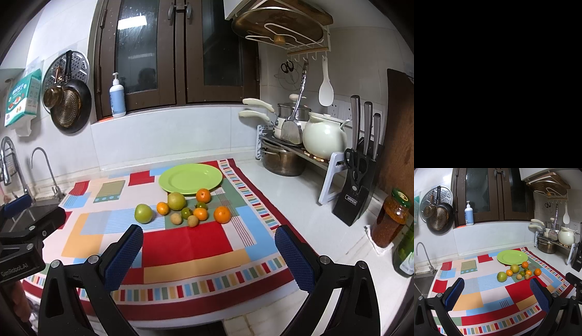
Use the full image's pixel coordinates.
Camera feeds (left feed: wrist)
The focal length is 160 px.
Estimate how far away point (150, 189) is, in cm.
52.2
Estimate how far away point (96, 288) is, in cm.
4.3
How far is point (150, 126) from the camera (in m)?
0.570
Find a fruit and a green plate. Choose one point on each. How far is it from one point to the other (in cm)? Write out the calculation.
Fruit: pixel (222, 214), depth ≈ 36.1 cm
Green plate: pixel (190, 178), depth ≈ 57.2 cm
Offset in the image plane ≈ 12.7 cm
Depth offset = 57.2 - 36.1 = 21.1 cm
Straight-line distance = √(offset in the image plane² + depth offset²) = √(12.7² + 21.1²) = 24.6 cm
